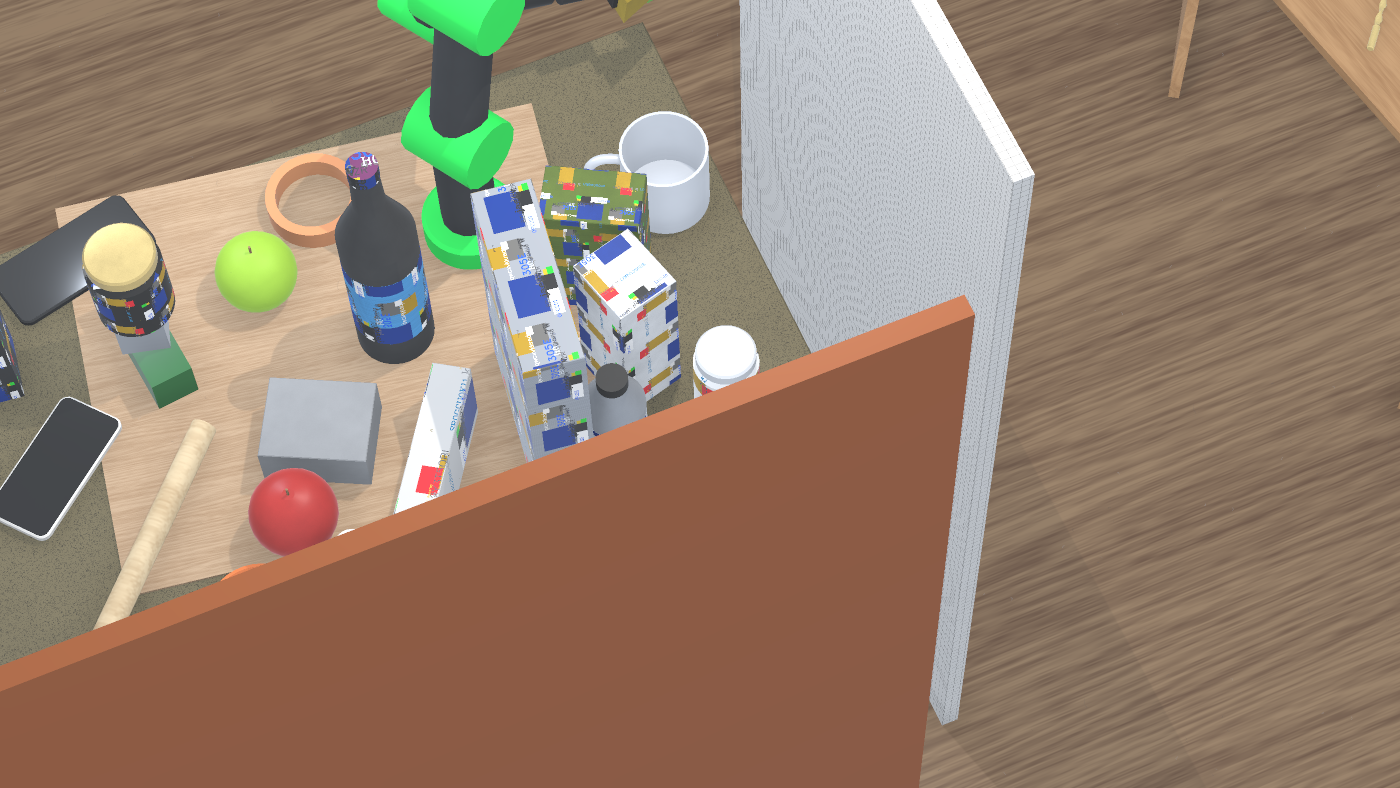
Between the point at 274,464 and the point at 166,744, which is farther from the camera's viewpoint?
the point at 274,464

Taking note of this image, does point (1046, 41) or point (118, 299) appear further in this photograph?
point (1046, 41)

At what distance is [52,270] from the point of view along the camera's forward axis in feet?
10.22

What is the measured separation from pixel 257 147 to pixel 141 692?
5.662 feet

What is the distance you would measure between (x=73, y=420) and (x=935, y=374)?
36.66 inches

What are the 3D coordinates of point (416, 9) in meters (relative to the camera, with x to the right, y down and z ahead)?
(-0.256, -0.347, 2.837)

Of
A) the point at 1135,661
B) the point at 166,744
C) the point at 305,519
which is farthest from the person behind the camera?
the point at 1135,661

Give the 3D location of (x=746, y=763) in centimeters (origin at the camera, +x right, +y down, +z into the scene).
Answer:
(4.6, 36.8, 312.9)

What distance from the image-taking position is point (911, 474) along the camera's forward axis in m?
2.70

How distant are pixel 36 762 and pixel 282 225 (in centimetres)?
79.2

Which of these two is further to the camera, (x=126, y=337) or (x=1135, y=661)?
(x=1135, y=661)

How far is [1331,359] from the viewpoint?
153.72 inches

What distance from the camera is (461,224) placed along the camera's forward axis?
10.091 feet

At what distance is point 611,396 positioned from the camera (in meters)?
2.89

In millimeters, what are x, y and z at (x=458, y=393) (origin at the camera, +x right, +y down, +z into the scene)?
(-227, 0, 2950)

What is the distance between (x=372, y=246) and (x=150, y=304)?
225mm

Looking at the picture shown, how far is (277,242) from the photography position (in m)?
3.06

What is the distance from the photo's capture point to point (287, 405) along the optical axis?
2.99 m

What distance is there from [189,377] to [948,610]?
899 millimetres

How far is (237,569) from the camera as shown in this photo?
2.95 meters

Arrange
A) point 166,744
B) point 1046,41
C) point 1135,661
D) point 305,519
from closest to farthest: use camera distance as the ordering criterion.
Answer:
point 166,744 → point 305,519 → point 1135,661 → point 1046,41

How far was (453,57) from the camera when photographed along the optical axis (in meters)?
2.87

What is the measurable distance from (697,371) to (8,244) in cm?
141.3
